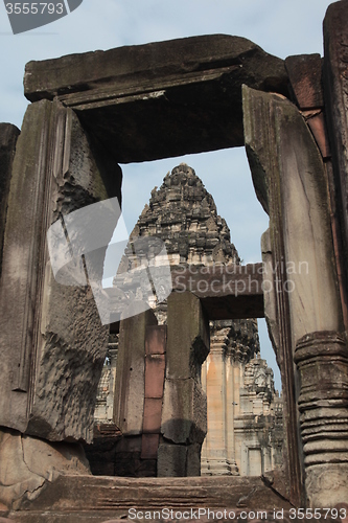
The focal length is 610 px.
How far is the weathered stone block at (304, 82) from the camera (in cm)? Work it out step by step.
Opposite edges: (304, 54), (304, 110)
Real span ≈ 35.7 cm
Span in the image = 110 - 54 = 56 px
Distance from the camera = focal length × real span / span in the image = 610 × 35.7 / 56 = 388.9 cm
